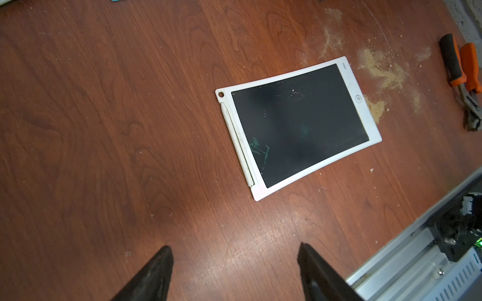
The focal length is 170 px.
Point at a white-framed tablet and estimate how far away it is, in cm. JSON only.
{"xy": [298, 118], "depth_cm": 26.6}
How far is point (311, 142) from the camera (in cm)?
26.4
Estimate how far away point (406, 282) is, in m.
0.260
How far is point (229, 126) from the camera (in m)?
0.240
